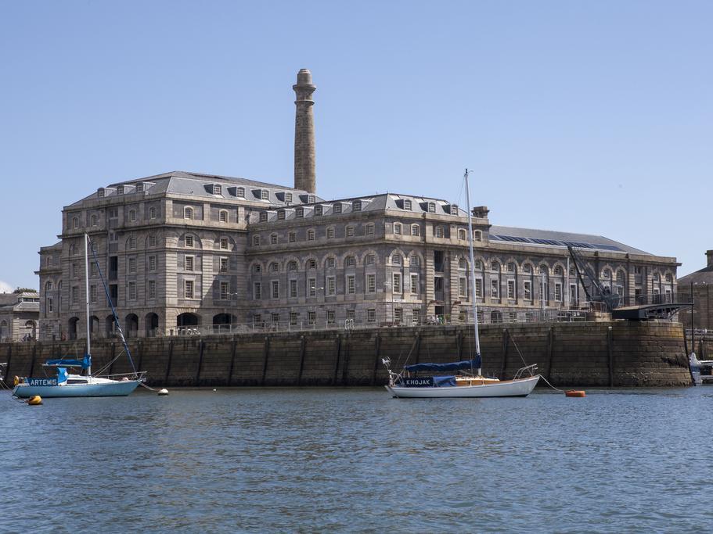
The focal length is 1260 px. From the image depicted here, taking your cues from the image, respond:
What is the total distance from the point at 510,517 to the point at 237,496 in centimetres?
992

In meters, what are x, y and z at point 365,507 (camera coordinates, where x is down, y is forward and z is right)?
(7.91, 41.22, 0.31)

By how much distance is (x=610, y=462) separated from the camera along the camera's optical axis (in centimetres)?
5108

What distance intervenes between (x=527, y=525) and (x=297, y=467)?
592 inches

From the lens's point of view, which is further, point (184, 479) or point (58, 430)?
point (58, 430)

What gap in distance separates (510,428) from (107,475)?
2329 cm

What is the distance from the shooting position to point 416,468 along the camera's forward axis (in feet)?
163

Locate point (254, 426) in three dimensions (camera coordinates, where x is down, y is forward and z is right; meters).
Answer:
(8.73, 68.71, -5.56)

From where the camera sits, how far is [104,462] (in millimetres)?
53707

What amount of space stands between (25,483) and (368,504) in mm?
14308

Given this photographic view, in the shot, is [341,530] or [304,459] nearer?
[341,530]

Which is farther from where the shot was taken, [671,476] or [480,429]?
[480,429]

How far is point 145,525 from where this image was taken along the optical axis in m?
38.5

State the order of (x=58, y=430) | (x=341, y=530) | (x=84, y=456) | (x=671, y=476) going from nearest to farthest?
(x=341, y=530) → (x=671, y=476) → (x=84, y=456) → (x=58, y=430)

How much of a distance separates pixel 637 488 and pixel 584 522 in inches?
273

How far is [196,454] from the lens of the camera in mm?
55377

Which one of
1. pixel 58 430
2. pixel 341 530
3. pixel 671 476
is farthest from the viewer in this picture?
pixel 58 430

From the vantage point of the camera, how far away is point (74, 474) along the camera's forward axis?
50178mm

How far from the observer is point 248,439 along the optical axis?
61244 mm

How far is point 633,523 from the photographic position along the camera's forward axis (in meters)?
38.0

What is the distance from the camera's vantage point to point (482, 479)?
4651 centimetres

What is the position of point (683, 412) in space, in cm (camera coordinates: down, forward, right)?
(848, 7310, 1906)

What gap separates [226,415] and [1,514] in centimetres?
3658
